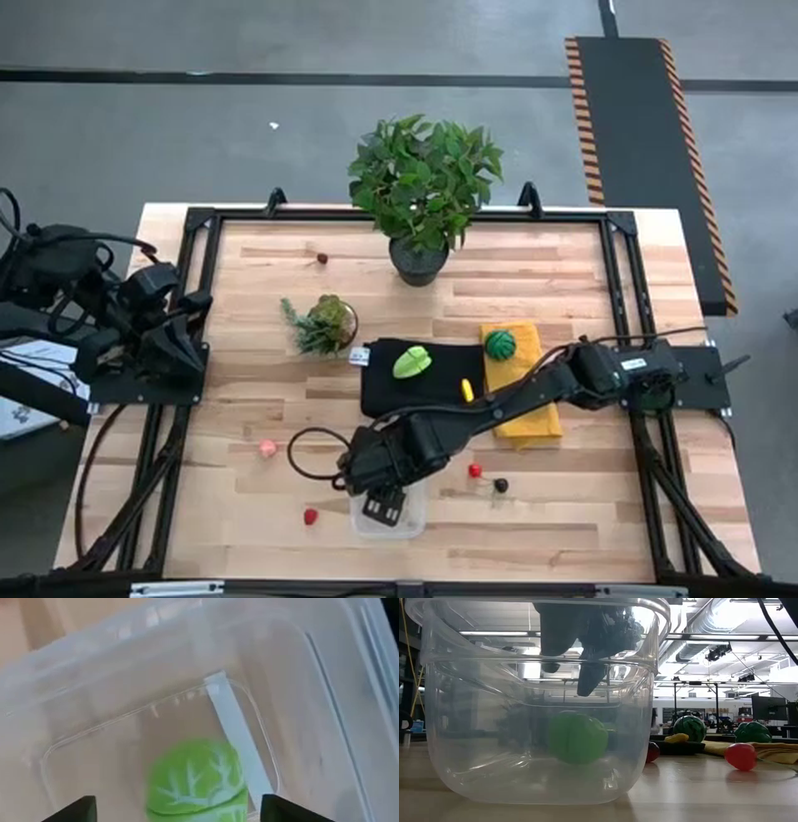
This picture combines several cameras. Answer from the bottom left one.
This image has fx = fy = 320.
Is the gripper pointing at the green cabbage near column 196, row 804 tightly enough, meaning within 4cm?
yes
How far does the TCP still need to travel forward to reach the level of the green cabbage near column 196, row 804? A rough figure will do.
About 3cm.
